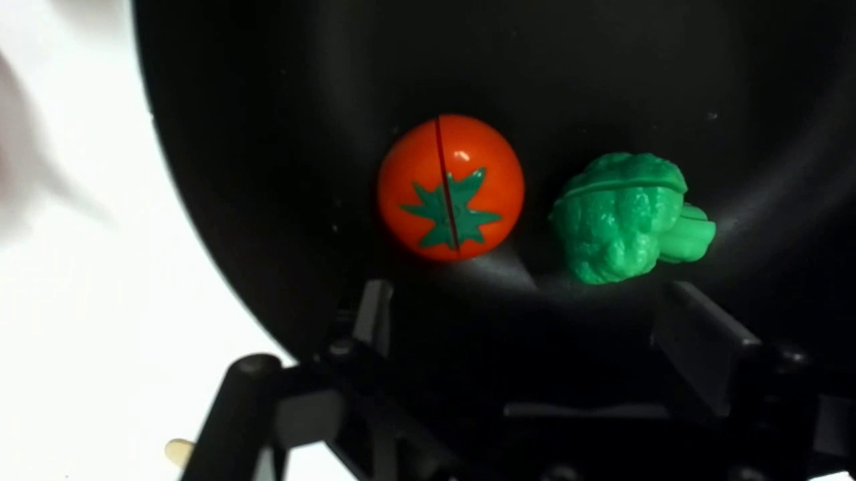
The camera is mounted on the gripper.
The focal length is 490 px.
Input: Jaw opening for the green toy broccoli in cm?
Output: I'd say 4.8 centimetres.
